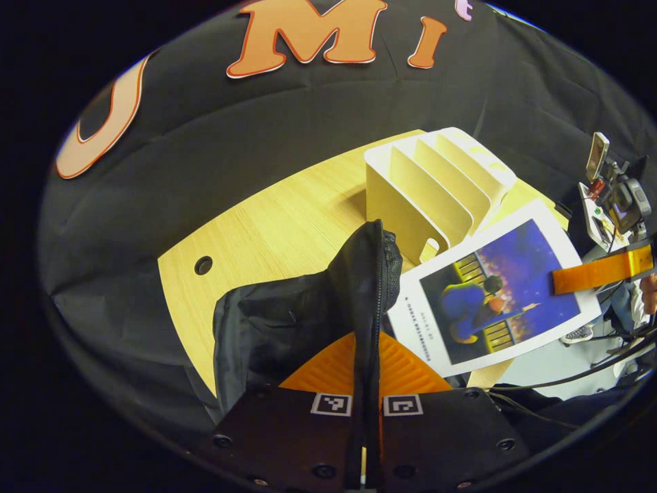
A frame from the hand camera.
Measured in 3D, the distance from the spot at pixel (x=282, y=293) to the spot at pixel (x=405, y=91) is 76 cm.
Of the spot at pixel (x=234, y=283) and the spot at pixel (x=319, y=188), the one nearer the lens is the spot at pixel (x=234, y=283).
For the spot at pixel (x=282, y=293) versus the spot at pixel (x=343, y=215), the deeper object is the spot at pixel (x=343, y=215).
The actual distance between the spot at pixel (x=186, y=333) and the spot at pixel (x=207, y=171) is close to 42 cm.
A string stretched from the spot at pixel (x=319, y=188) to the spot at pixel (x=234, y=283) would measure 35 cm.
